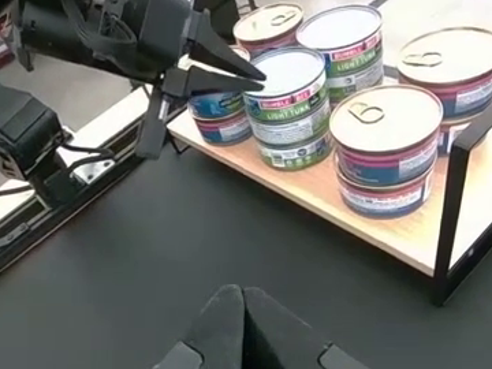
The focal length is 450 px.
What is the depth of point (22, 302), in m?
0.53
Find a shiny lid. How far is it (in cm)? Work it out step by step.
Position in the image: (386, 119)
Edges: (331, 118), (442, 118)
Size in the image = 442 − 331 = 111 px
True size ≈ 8.5 cm
Distance = focal length × true size ÷ size in the image = 450 × 8.5 ÷ 111 = 34.5 cm
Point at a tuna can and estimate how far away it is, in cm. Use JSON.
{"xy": [453, 58], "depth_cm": 38.2}
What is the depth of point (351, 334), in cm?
38.1
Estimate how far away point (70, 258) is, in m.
0.56
